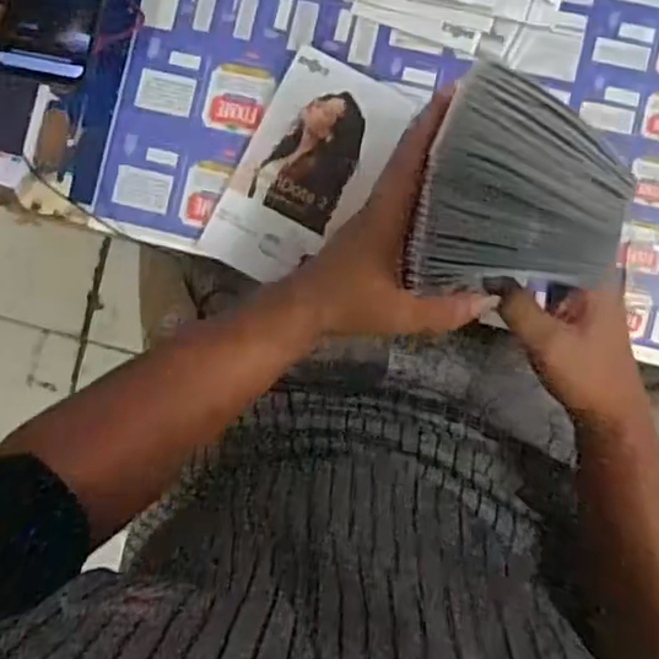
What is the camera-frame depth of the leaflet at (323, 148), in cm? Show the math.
Edge pixels: (362, 73), (252, 279)
Actual span parallel to the image plane ≈ 18.0 cm
Span in pixels = √((362 − 252)² + (279 − 73)²) = 234 px
Focal length ≈ 760 px
Distance = focal length × actual span ÷ span in pixels = 760 × 18.0 ÷ 234 = 58.5 cm
